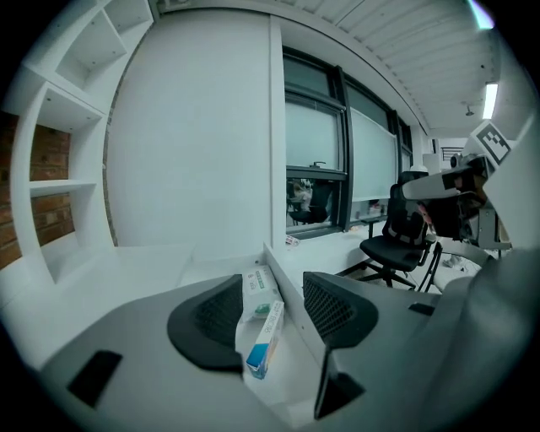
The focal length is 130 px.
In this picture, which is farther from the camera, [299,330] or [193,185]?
[193,185]

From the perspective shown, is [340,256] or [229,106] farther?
[340,256]

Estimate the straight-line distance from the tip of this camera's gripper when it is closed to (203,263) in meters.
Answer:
0.389

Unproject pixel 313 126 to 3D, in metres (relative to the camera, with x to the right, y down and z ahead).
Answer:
(0.422, -0.882, 1.103)

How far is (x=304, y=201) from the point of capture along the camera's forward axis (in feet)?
4.550

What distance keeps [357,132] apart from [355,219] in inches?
49.43

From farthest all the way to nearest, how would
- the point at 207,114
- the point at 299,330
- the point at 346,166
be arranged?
the point at 346,166
the point at 207,114
the point at 299,330

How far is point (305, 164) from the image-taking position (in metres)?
1.155

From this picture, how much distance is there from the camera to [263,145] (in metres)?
0.683

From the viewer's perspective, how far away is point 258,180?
2.345 feet

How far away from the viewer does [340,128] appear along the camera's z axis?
117.2 cm

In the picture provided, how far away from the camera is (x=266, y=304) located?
11.25 inches

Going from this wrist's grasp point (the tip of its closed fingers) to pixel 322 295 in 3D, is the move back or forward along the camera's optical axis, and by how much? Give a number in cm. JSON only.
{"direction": "back", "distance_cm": 4.3}

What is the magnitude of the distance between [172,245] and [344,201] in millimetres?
1554

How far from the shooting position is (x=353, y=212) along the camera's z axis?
1.874 metres

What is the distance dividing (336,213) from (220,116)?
1.495 m

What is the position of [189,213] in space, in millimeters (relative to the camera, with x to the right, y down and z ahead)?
(-440, -8, 618)

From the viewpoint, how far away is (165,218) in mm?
576

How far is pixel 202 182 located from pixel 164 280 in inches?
20.43

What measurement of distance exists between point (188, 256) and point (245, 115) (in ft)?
2.455

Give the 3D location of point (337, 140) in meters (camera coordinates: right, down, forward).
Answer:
(0.740, -0.837, 1.230)

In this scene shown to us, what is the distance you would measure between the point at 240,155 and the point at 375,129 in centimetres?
218.2

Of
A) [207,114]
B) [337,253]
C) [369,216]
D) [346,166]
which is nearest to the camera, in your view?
[207,114]

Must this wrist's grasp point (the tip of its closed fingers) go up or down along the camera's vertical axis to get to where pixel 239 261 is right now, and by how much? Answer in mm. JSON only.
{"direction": "down", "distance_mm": 122}

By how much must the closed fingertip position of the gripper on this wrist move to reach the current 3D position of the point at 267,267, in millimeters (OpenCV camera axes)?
(-20, 132, 314)

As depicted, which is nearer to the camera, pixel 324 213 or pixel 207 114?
pixel 207 114

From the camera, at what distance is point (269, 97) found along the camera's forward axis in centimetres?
62.7
